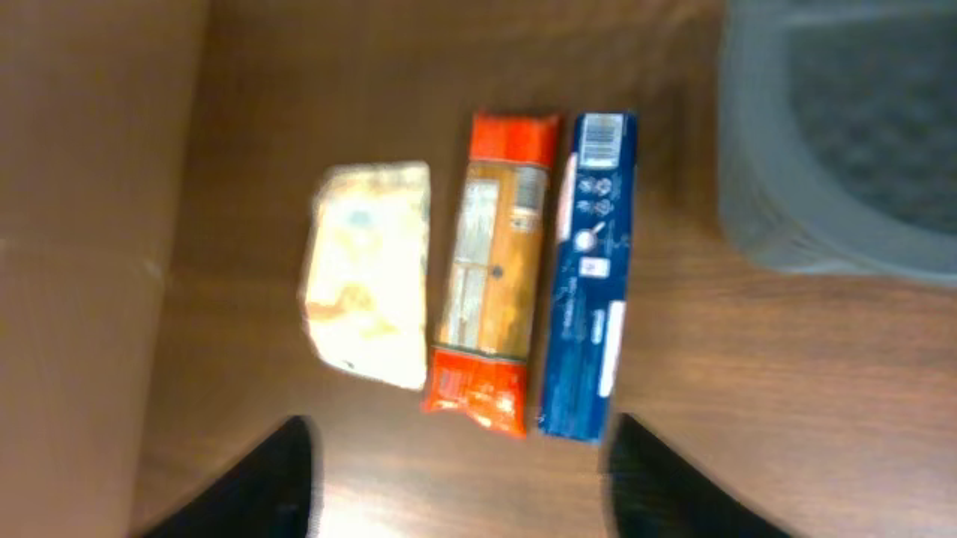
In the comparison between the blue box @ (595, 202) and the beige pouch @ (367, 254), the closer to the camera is the blue box.
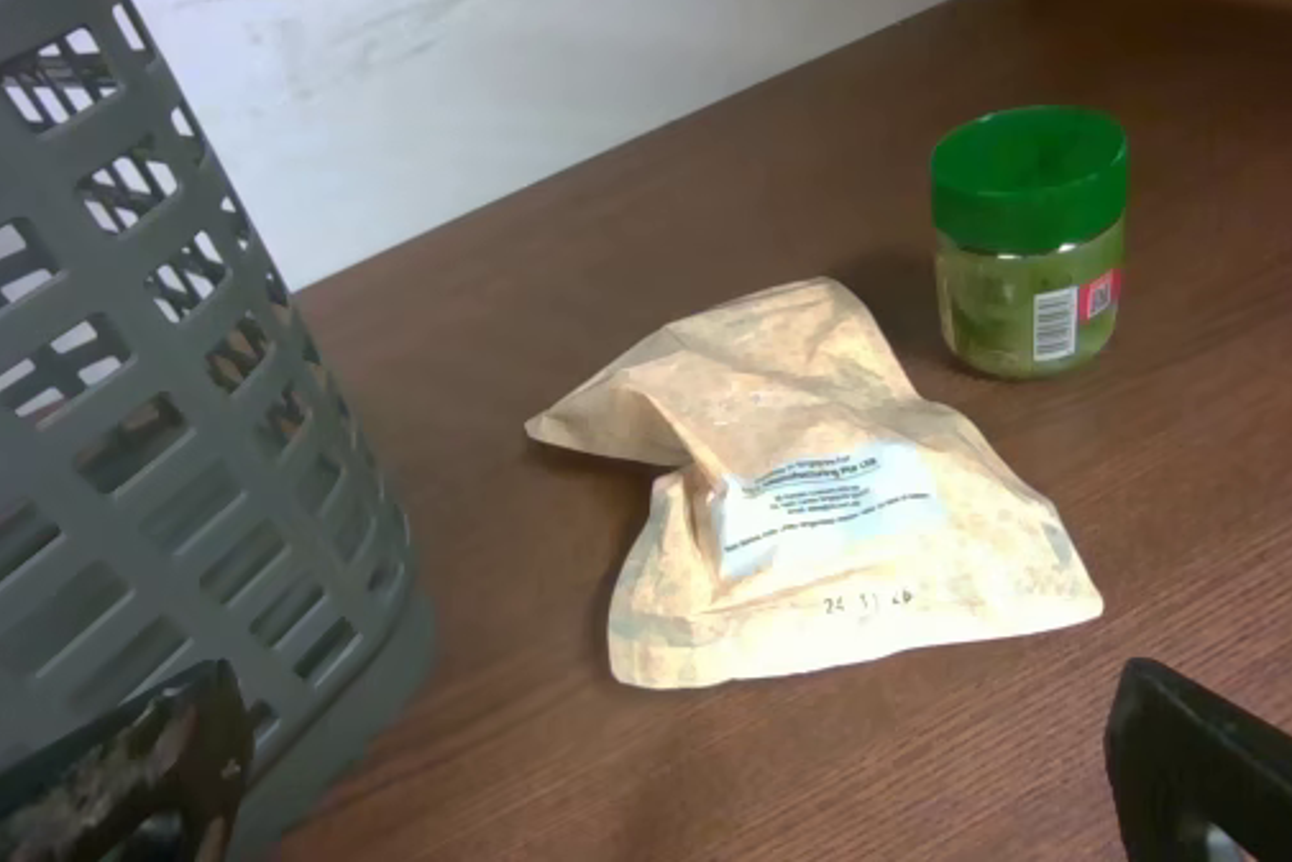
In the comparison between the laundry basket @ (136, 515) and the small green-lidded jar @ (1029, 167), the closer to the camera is the laundry basket.
